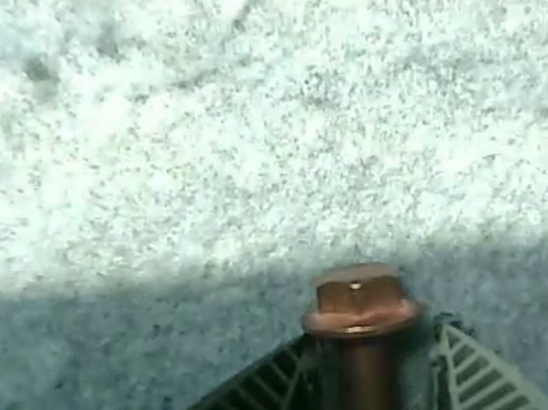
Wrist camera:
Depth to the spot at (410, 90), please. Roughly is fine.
126 mm
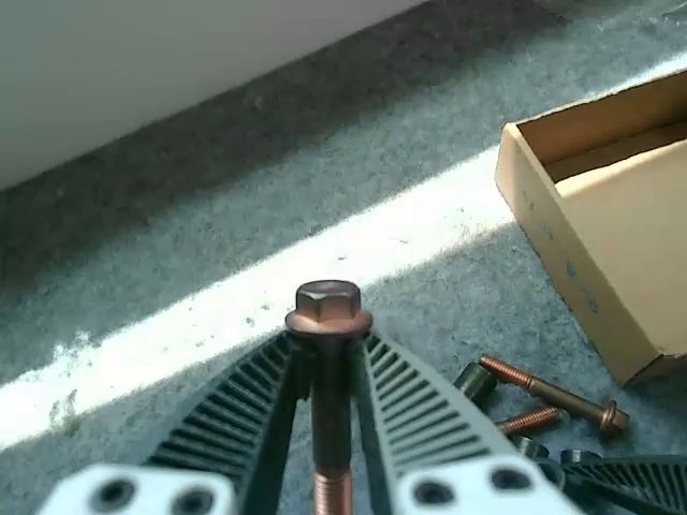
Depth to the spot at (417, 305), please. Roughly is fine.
298 mm
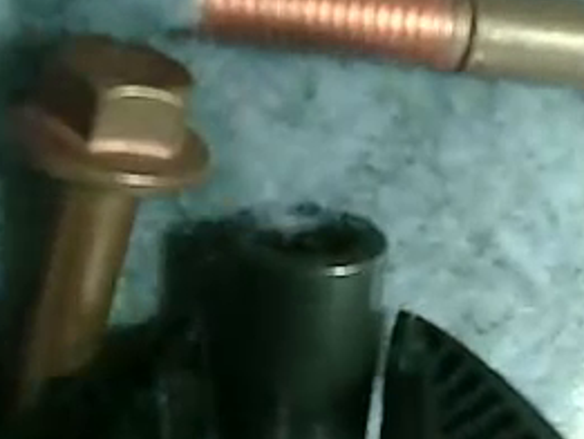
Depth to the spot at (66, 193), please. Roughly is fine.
101 mm
